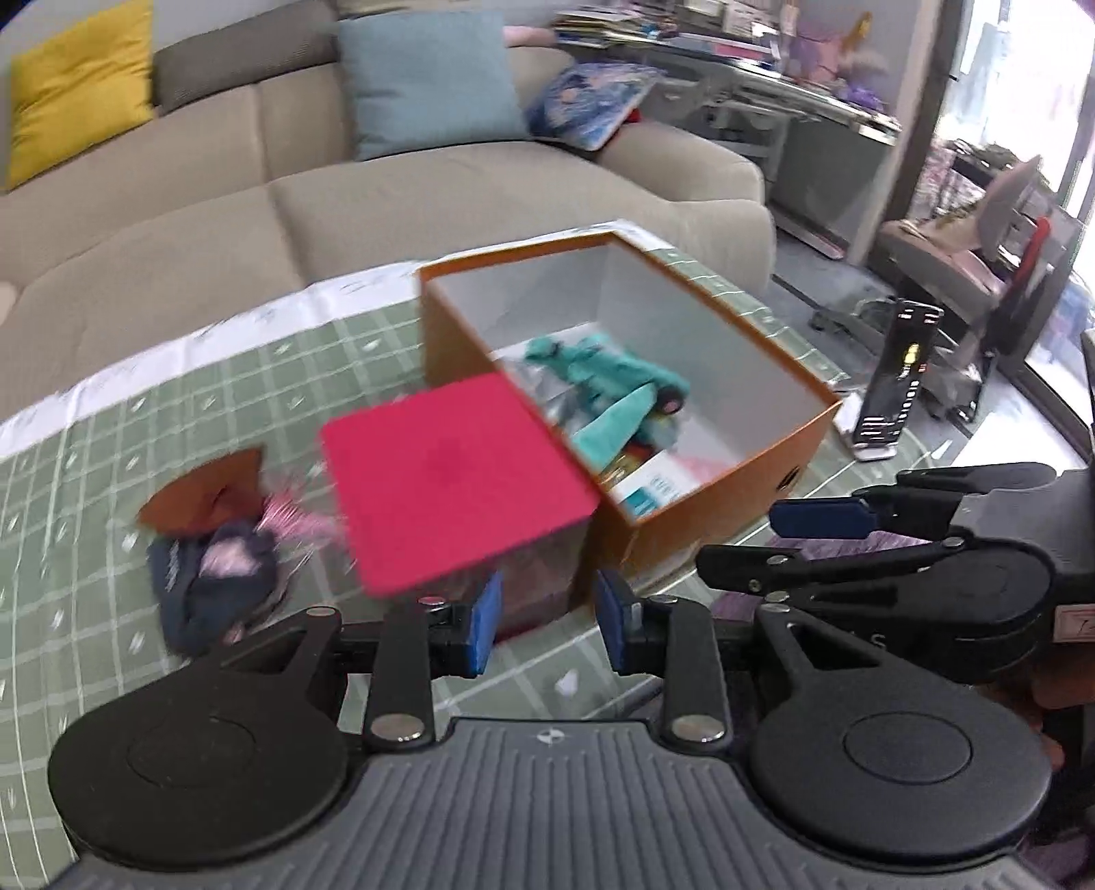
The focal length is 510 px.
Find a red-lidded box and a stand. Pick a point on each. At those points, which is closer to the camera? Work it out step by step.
Red-lidded box: pixel (452, 472), depth ≈ 24.9 cm
Stand: pixel (890, 383), depth ≈ 40.3 cm
Depths: 24.9 < 40.3
Closer to the camera: red-lidded box
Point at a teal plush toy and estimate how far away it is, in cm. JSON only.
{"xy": [609, 383], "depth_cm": 40.4}
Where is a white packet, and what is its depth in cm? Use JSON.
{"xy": [650, 489], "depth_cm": 36.1}
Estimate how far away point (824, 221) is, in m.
1.853
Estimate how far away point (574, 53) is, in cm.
119.4
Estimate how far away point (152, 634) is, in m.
0.268
